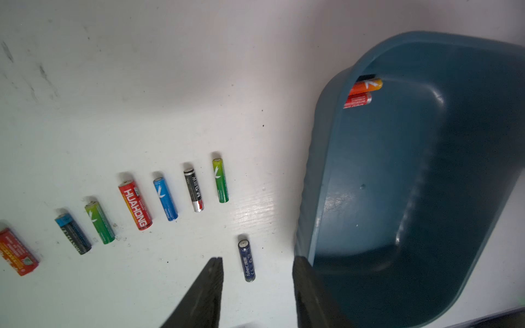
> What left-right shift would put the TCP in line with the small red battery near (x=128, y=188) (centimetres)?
Left: 12.5 centimeters.
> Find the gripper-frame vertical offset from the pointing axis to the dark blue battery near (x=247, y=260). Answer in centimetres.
Down: 10.0 centimeters.
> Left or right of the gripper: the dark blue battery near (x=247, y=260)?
Left.
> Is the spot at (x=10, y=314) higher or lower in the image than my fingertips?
Lower.
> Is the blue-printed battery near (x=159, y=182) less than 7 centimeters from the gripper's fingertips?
No.
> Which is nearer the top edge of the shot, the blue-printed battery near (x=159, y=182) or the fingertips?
The blue-printed battery near (x=159, y=182).
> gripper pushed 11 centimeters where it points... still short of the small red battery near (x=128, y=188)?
No.
